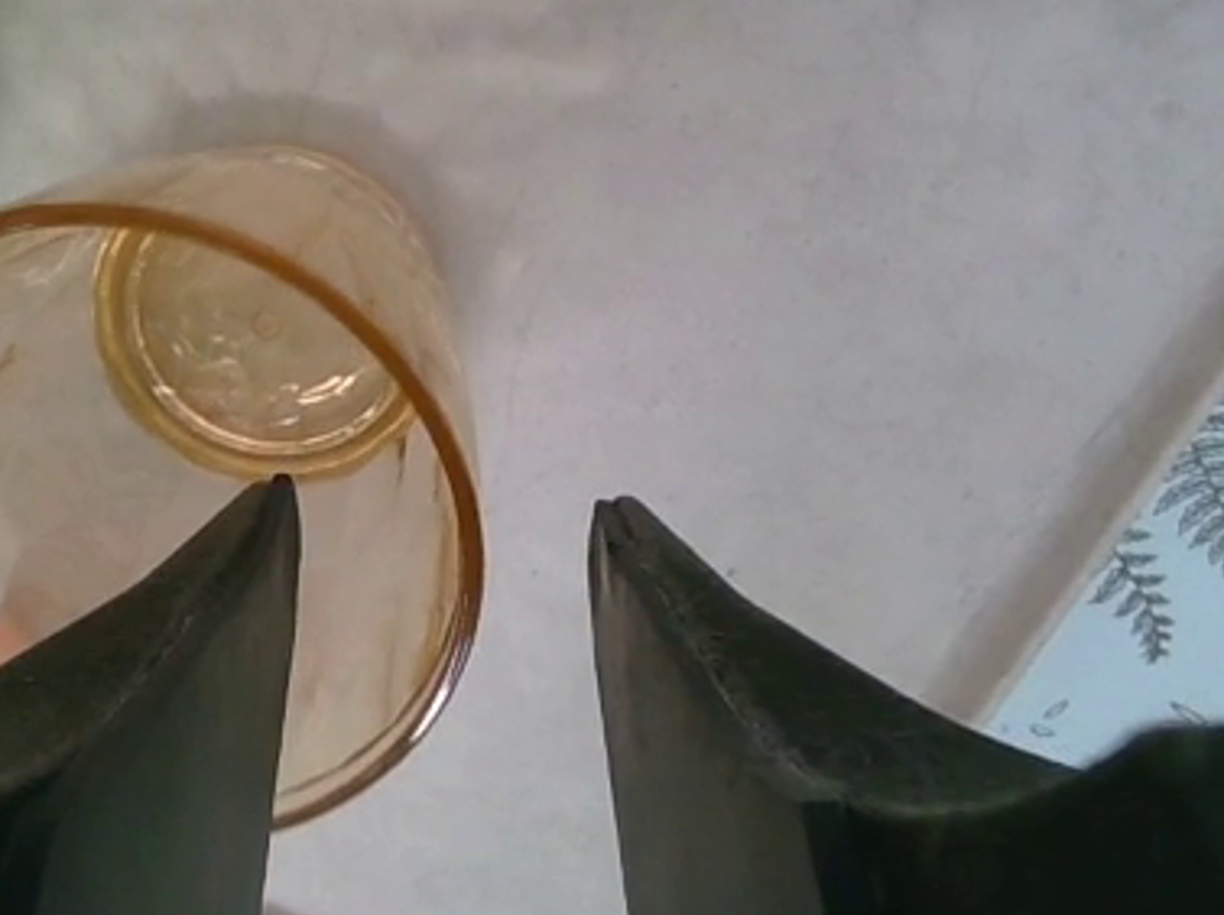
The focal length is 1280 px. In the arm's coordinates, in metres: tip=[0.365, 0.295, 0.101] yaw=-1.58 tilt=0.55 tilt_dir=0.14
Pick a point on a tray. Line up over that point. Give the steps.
Tray: pixel (874, 167)
Spot straight below the gripper: (494, 311)
Offset right in the image ~ 0.064 m
Offset up in the image ~ 0.027 m
Image right, in the arm's axes = (cos(yaw), sin(yaw)) = (cos(-1.58), sin(-1.58)) = (-0.009, -1.000)
Image up, in the arm's axes = (-sin(yaw), cos(yaw)) = (1.000, -0.009)
Move = offset right * image right + offset up * image up = 0.064 * (-0.009, -1.000) + 0.027 * (1.000, -0.009) = (0.026, -0.064) m
New position = tip + move = (0.365, 0.295) + (0.026, -0.064) = (0.391, 0.231) m
Distance to move = sqrt(0.026**2 + (-0.064)**2) = 0.069 m
Lined up already (within 0.02 m)? 0.069 >= 0.02, so no
